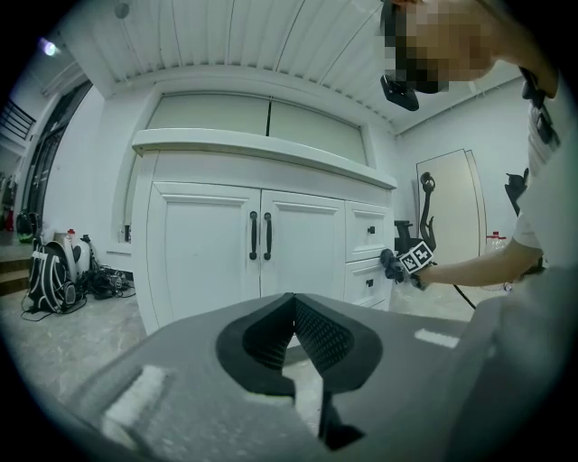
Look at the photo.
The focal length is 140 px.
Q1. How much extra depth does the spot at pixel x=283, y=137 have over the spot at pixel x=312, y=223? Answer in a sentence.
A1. The additional distance from the camera to the spot at pixel x=283, y=137, beyond the spot at pixel x=312, y=223, is 118.8 centimetres.

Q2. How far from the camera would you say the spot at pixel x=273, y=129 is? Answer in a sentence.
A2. The spot at pixel x=273, y=129 sits 154.8 centimetres from the camera.

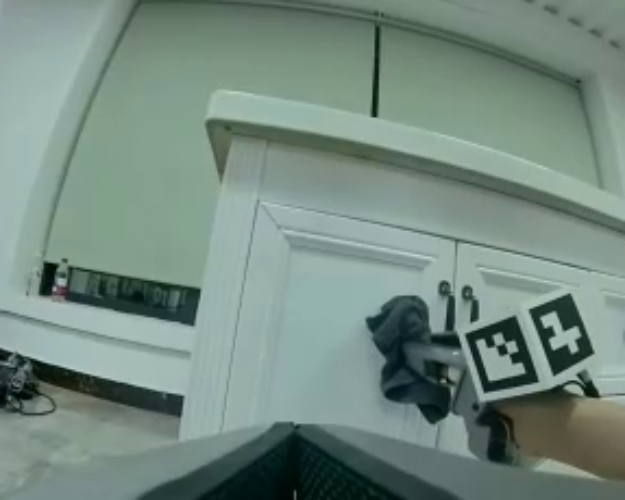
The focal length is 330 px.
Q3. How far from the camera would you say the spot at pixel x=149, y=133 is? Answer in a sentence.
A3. The spot at pixel x=149, y=133 sits 163.7 centimetres from the camera.

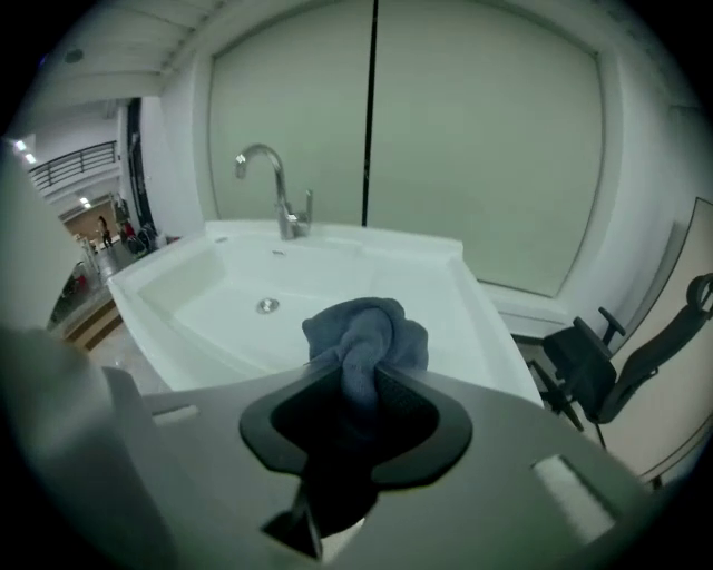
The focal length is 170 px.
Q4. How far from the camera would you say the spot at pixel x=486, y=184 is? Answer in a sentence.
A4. The spot at pixel x=486, y=184 sits 77.5 centimetres from the camera.

